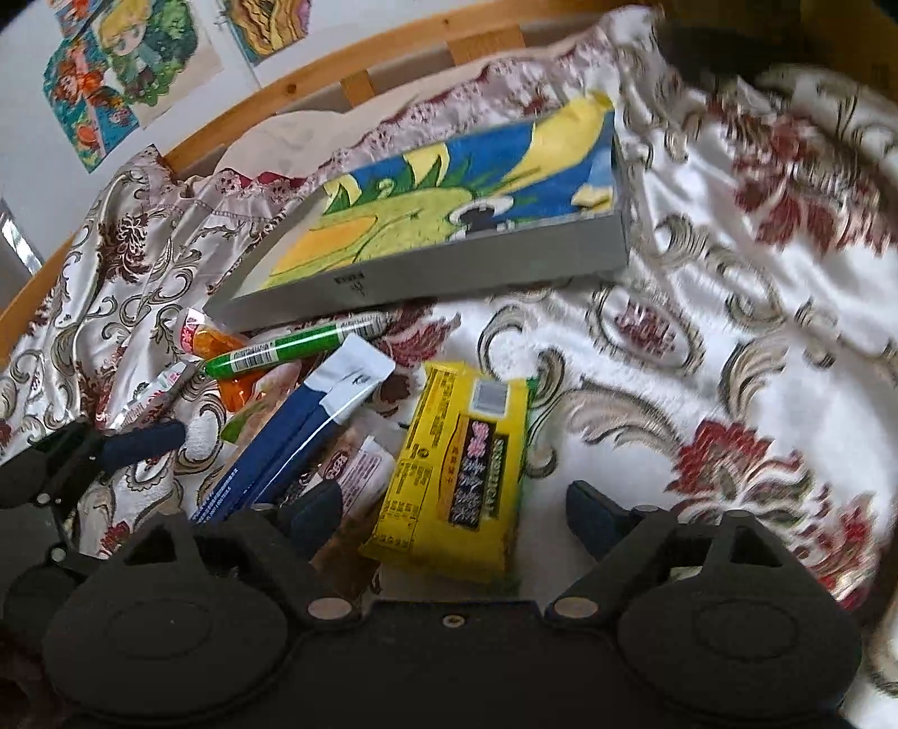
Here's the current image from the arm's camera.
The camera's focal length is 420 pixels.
**Question:** Destination is the yellow snack packet. Moving the green tube there: closer to the camera or farther from the camera?
**Answer:** Closer

**Question:** For reaching the yellow snack packet, does the green tube go up or down in the picture?
**Answer:** Down

**Question:** Is the yellow snack packet wider than 0.08 m across?
**Answer:** No

**Question:** Picture the camera frozen in place: which way must the green tube move to reach the horizontal centre of the image?
**Answer:** Right

